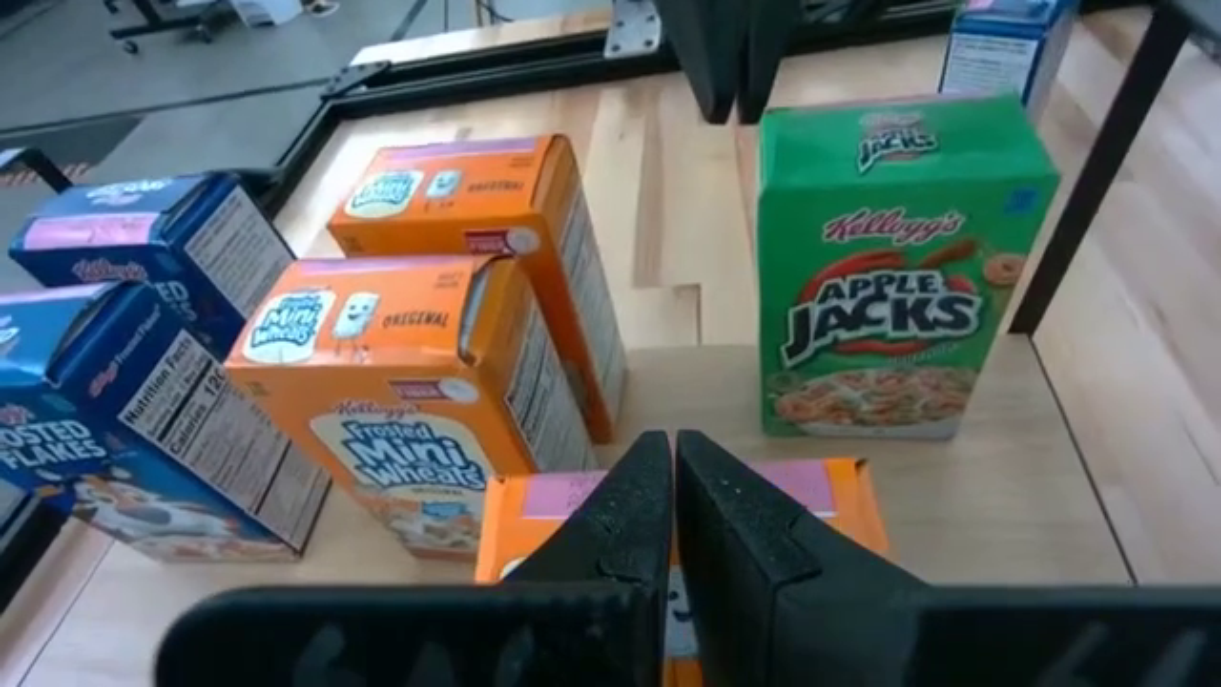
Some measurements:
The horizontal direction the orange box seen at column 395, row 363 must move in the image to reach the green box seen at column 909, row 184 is right.
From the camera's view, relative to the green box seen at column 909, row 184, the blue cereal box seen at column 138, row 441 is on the left.
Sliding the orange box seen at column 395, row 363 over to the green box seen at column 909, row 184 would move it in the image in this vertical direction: up.
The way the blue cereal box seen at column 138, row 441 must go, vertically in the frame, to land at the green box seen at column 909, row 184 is up.
